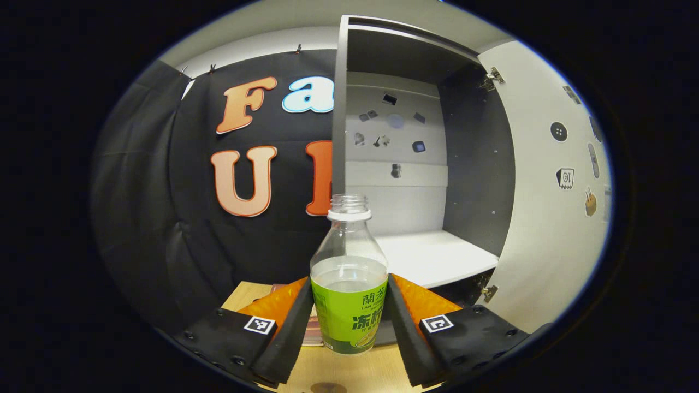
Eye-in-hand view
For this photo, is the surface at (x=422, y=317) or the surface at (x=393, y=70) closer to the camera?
The surface at (x=422, y=317)
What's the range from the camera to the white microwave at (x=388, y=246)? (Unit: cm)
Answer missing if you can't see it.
missing
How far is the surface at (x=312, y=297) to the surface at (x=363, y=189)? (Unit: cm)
Approx. 40.6cm
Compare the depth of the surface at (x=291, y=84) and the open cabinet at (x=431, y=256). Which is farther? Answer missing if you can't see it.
The surface at (x=291, y=84)
